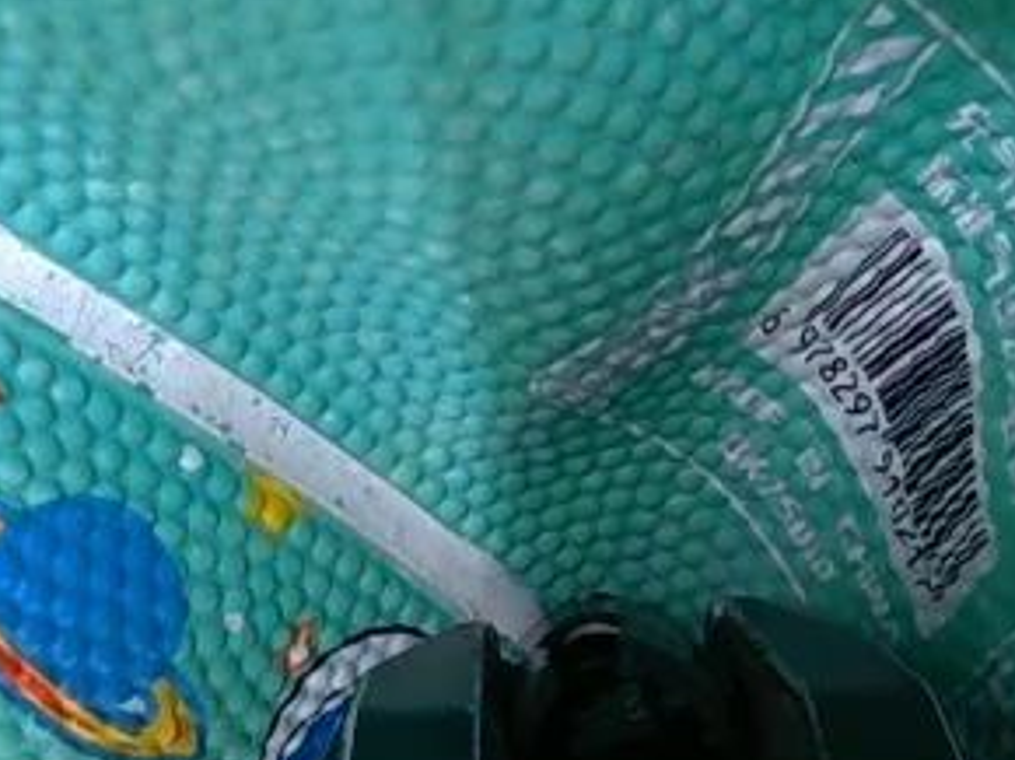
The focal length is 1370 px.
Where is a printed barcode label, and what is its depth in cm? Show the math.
Position in the image: (887, 411)
Edges: (821, 248), (999, 550)
Size in the image = sqrt((999 - 821)**2 + (550 - 248)**2) = 351 px
Physical size ~ 2.1 cm
Distance from the camera = focal length * physical size / size in the image = 1370 * 2.1 / 351 = 8.2 cm
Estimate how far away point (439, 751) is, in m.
0.079
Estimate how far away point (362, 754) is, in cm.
7.8
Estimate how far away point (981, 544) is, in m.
0.083
